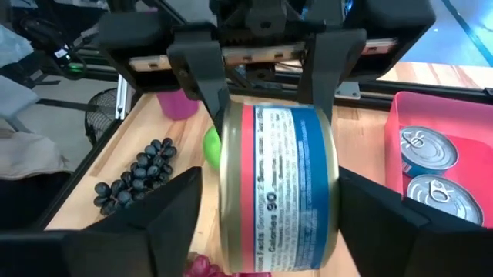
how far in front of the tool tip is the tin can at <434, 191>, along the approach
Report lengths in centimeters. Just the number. 19.0
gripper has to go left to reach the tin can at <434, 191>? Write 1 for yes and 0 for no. 0
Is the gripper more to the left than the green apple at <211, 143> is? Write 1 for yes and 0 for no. 0
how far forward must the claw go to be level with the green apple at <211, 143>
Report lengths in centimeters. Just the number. 23.8
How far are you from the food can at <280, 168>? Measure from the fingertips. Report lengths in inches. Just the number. 0.7
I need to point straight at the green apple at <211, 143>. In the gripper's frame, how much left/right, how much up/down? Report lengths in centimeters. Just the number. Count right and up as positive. (-5.9, -8.1)
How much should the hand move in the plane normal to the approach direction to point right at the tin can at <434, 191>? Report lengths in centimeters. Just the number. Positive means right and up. (24.2, -13.0)
